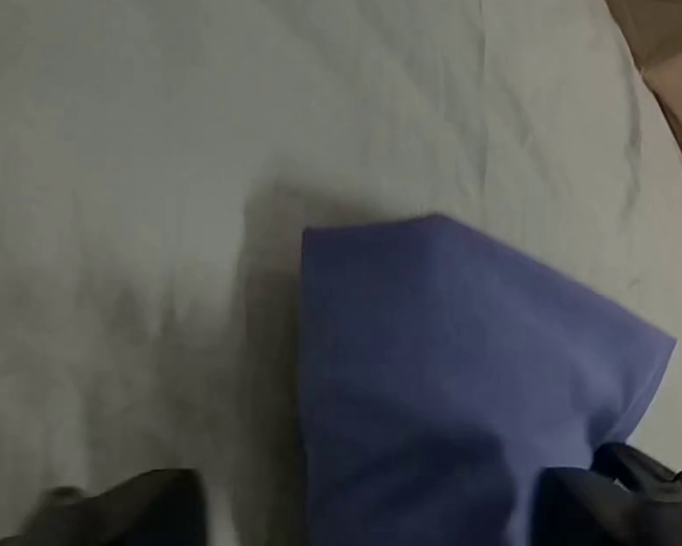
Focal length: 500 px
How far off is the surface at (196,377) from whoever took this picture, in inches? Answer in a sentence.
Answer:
The surface at (196,377) sits about 4.6in away.
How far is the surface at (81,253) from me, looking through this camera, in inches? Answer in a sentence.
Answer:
It's roughly 4.2in from the lens.
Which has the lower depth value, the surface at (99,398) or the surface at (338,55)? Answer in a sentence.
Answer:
That would be the surface at (99,398).
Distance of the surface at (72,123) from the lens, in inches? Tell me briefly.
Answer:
Depth: 4.5in.
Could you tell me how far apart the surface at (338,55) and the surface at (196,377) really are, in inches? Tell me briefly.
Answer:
Roughly 5.3in in a straight line.
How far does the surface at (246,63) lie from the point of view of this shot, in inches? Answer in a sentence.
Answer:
I'd say 6.1in.
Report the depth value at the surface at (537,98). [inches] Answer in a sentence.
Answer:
Its depth is about 11.7in.
